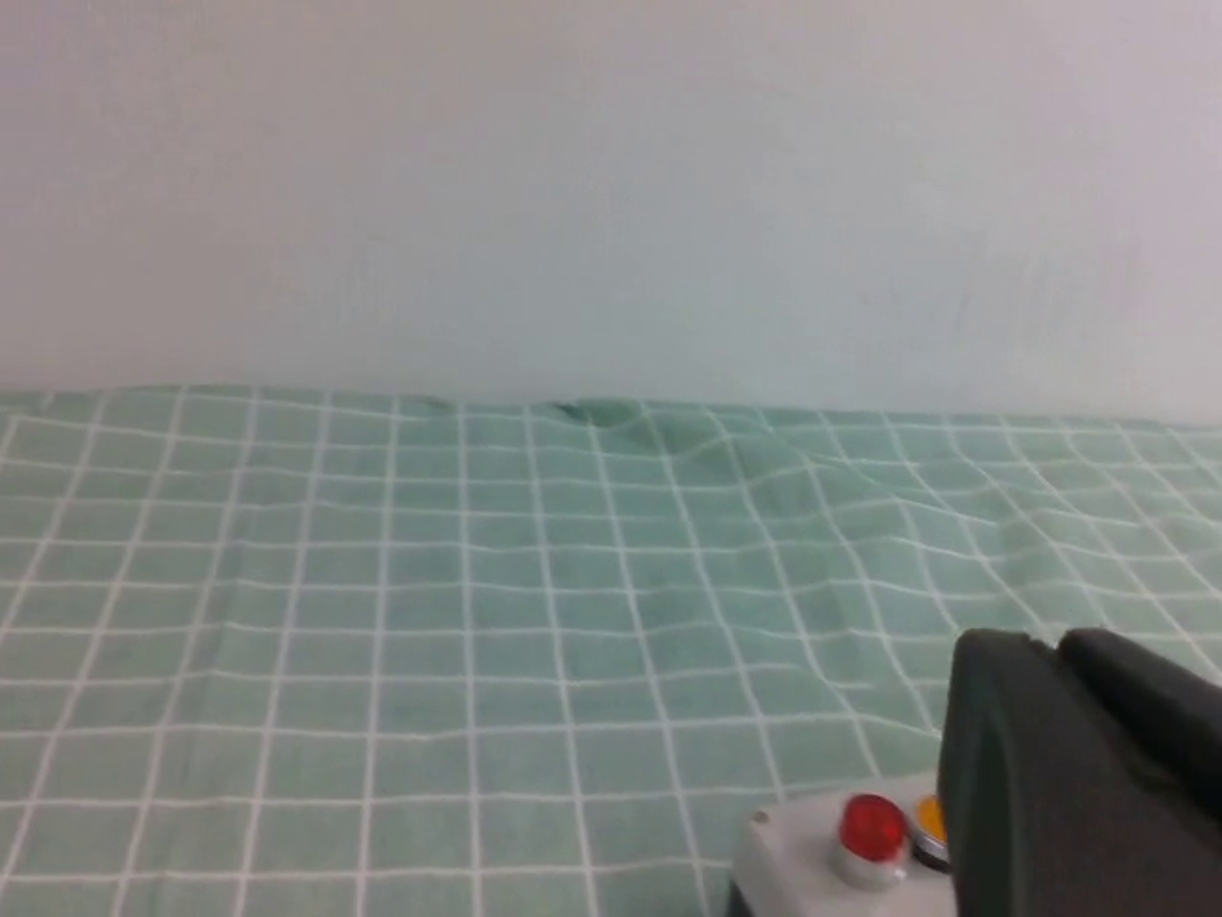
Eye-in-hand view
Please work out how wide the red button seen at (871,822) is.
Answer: around 2.4 cm
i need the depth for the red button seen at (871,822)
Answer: around 42.6 cm
